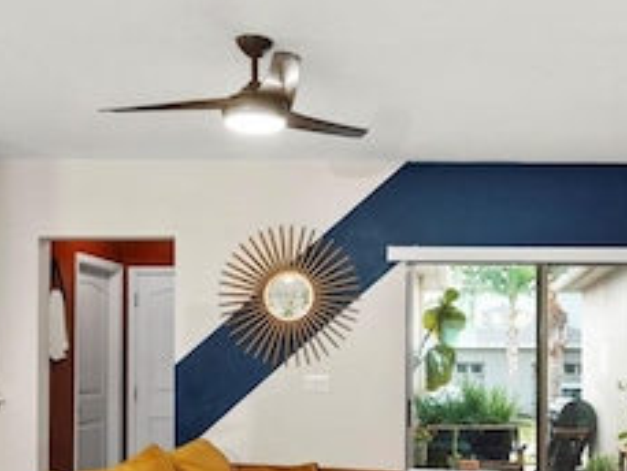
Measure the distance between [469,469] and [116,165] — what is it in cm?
307

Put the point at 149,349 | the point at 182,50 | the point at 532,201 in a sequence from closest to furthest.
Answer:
1. the point at 182,50
2. the point at 532,201
3. the point at 149,349

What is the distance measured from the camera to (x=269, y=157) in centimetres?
600

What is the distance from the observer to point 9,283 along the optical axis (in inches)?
245

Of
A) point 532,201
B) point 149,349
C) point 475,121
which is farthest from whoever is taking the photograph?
point 149,349

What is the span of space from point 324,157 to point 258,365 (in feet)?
4.67

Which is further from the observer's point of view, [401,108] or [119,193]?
[119,193]

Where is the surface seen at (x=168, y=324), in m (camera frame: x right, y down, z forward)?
(-1.25, 0.81, 8.15)

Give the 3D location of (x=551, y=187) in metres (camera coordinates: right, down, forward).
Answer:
(1.57, -0.32, 5.77)

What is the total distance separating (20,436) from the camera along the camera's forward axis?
6.03m

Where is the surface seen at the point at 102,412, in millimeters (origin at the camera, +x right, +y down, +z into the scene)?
(-1718, 1492, 7646)

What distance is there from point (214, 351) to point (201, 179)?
113cm

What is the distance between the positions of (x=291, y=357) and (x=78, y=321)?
213 centimetres

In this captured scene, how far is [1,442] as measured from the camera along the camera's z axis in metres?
6.05

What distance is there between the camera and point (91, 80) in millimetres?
4539

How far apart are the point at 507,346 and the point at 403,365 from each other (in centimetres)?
72

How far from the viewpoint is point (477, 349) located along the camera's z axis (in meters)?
5.85

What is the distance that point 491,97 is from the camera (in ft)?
14.6

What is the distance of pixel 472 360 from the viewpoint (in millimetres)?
5845

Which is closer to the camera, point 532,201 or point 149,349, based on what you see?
point 532,201

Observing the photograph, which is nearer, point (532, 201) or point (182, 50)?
point (182, 50)

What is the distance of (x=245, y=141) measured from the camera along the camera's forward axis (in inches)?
220

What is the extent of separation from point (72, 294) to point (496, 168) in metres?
3.43
